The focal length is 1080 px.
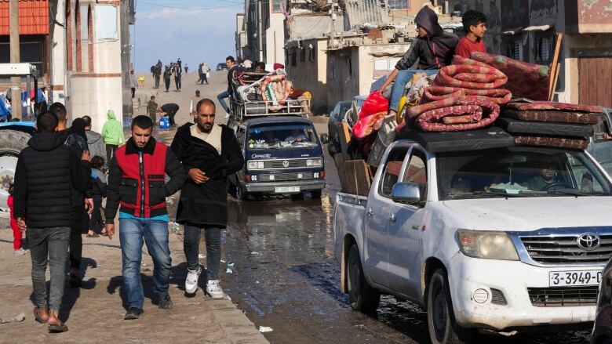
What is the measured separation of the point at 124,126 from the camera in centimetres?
4419

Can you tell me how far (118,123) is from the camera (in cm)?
2817

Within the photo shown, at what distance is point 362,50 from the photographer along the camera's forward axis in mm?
52000

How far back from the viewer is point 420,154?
9.32m

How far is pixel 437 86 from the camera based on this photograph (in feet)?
31.1

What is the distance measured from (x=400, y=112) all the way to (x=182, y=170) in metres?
2.26

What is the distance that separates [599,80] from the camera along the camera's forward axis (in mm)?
29234

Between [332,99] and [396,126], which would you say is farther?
[332,99]

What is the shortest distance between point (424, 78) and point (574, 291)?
372cm

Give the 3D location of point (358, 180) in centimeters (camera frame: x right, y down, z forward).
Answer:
(53, 9, 1089)

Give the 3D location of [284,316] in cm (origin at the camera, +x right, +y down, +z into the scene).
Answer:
(-21, 141, 1060)

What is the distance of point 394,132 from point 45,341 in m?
3.80

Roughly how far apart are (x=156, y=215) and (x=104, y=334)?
1269mm

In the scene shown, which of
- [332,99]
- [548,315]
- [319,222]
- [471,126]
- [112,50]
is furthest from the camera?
[332,99]

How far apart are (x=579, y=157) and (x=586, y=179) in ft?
0.65

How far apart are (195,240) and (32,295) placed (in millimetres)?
1935

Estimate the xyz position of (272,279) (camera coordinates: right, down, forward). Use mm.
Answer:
(-405, 1305, 13141)

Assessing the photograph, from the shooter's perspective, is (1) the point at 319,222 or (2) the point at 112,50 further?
(2) the point at 112,50

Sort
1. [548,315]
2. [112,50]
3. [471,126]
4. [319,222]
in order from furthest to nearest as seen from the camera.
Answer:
[112,50] > [319,222] > [471,126] > [548,315]

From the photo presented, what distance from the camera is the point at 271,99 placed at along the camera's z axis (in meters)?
28.1

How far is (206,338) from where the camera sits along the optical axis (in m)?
9.21

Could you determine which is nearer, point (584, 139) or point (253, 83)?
point (584, 139)

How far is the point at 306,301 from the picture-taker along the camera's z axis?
451 inches
